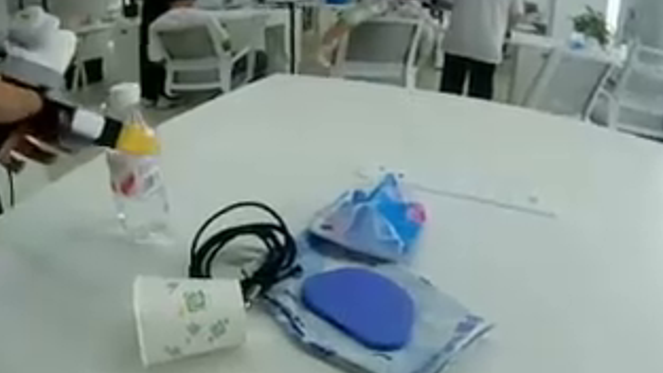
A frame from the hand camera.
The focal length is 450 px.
Suppose someone pokes the paper cup so it slides right in the picture; does it go away from the centre or toward the centre of the frame?
A: toward the centre B: away from the centre
Answer:
A: toward the centre
Which of the paper cup or the bottle at pixel 136,172 has the larger y coordinate if y increases downward in the image?
A: the bottle B: the paper cup
Answer:
B: the paper cup
With the gripper at the image centre, which of its sides is more likely to bump the bottle at pixel 136,172, right or left?
A: left B: right
Answer:
A: left
Starting from the middle of the photo, should the arm slide left or right to touch the bottle at pixel 136,172?
A: left B: right
Answer:
A: left
Sliding a ruler held flat across the picture from its top edge downward, which of the bottle at pixel 136,172 or the paper cup does the ruler reach first?
A: the paper cup B: the bottle
Answer:
B: the bottle
